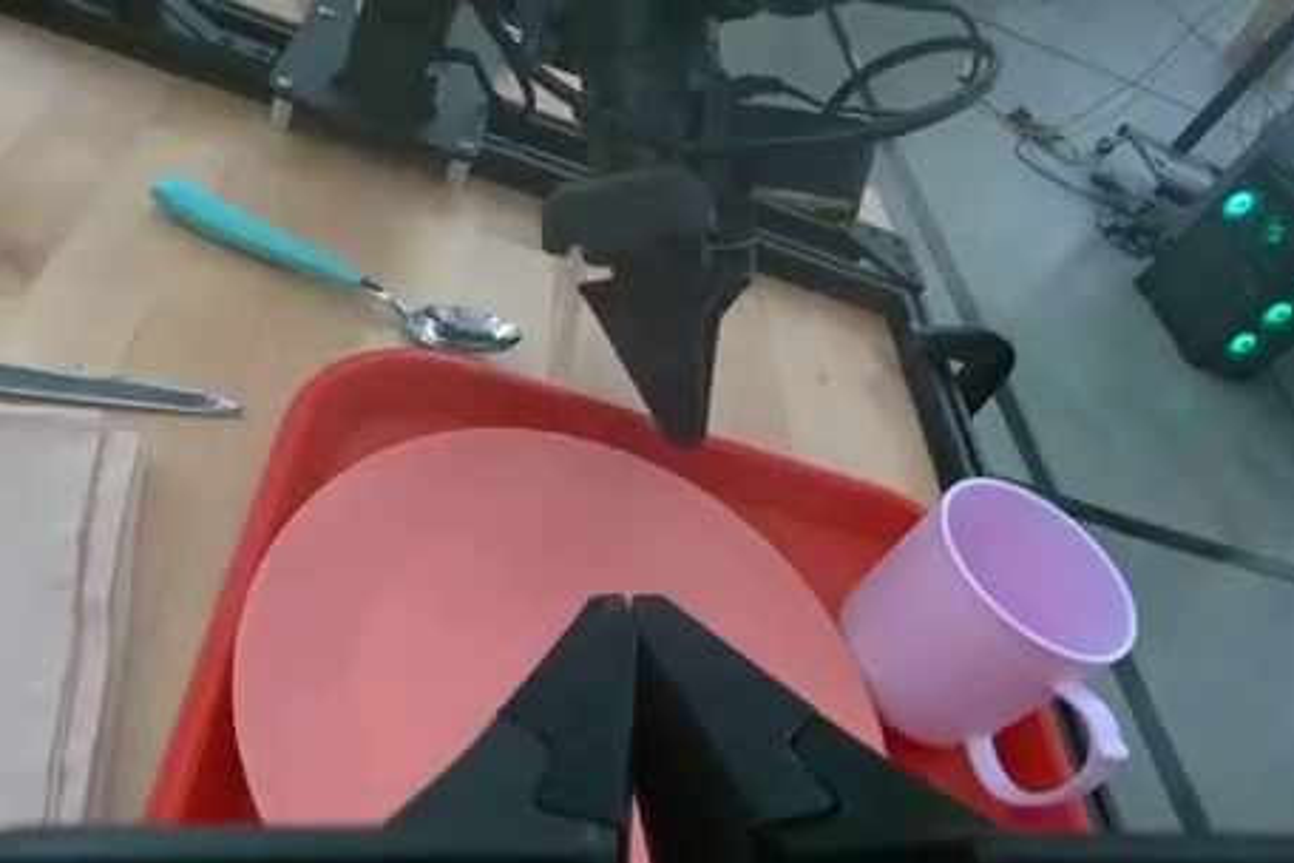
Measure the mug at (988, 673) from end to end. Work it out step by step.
Actual span ≈ 10.7 cm
Edge pixels: (922, 743), (1105, 553)
Span in pixels = √((1105 − 922)² + (743 − 553)²) = 264 px
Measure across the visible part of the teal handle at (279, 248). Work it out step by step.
Actual span ≈ 10.7 cm
Edge pixels: (153, 185), (353, 286)
Span in pixels = √((353 − 153)² + (286 − 185)²) = 224 px
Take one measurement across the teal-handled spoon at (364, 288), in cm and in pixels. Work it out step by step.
Actual span ≈ 18.5 cm
Edge pixels: (154, 196), (502, 349)
Span in pixels = √((502 − 154)² + (349 − 196)²) = 380 px
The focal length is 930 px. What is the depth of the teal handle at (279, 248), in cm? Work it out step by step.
Distance from the camera = focal length × actual span ÷ span in pixels = 930 × 10.7 ÷ 224 = 44.4 cm
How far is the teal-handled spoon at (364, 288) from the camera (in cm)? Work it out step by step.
Distance from the camera = focal length × actual span ÷ span in pixels = 930 × 18.5 ÷ 380 = 45.3 cm
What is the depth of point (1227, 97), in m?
3.640
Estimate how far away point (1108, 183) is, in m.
3.624
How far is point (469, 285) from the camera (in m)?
0.505
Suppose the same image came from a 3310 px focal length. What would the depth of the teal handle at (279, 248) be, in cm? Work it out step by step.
Distance from the camera = focal length × actual span ÷ span in pixels = 3310 × 10.7 ÷ 224 = 158.1 cm
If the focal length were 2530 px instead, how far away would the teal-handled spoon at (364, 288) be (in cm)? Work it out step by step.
Distance from the camera = focal length × actual span ÷ span in pixels = 2530 × 18.5 ÷ 380 = 123.2 cm
